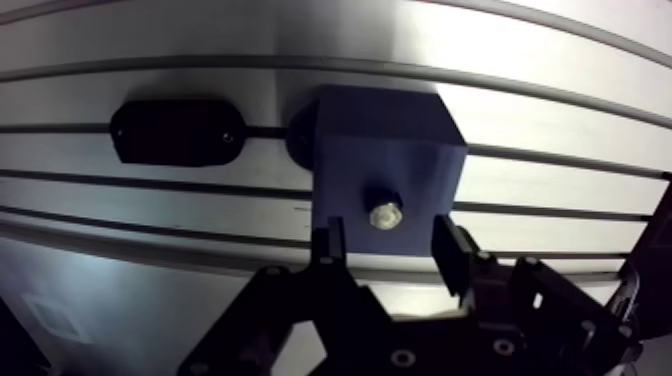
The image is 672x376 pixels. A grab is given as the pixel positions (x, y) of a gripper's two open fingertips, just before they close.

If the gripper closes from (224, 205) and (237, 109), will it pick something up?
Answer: No

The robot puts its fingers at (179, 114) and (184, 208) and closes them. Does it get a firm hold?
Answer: No

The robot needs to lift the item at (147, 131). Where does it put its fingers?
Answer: [[177, 77], [177, 177]]

